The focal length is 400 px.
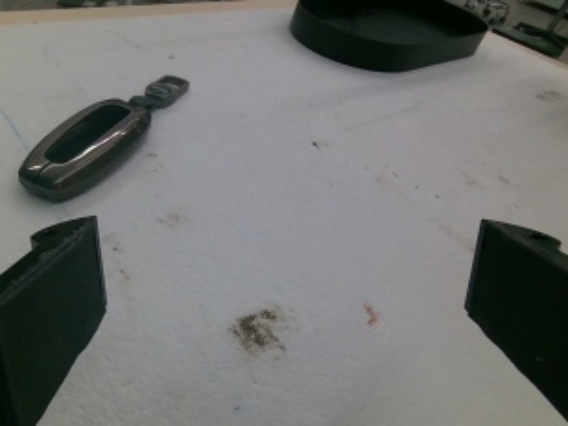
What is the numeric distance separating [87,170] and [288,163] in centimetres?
12.4

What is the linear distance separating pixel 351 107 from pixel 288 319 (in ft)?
0.734

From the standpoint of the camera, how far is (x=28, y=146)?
215 millimetres

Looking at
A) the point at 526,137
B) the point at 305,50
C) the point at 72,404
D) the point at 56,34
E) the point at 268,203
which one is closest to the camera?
the point at 72,404

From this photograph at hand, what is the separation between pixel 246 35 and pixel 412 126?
19.6 cm

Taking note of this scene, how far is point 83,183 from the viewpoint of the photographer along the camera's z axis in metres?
0.195

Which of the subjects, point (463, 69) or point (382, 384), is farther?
point (463, 69)

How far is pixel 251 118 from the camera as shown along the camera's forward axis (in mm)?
294

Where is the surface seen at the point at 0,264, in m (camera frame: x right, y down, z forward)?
(-0.120, 0.022, 0.158)

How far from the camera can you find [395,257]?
0.223 metres

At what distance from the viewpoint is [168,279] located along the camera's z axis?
175 millimetres

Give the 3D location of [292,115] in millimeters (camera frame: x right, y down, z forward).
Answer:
(6, -76, 313)

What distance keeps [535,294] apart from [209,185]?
0.574 ft

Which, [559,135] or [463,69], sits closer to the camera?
[559,135]

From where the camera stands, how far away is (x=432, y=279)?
21.8 centimetres

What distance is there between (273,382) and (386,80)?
13.38 inches

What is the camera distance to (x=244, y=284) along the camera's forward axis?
0.602 feet

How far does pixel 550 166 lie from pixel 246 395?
0.325 m

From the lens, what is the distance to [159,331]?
156 millimetres

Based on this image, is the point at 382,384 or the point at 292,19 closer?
the point at 382,384

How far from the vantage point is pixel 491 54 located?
567 mm

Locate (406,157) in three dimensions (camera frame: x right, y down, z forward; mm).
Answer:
(90, -41, 305)

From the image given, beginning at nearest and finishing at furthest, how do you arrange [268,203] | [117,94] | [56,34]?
[268,203], [117,94], [56,34]
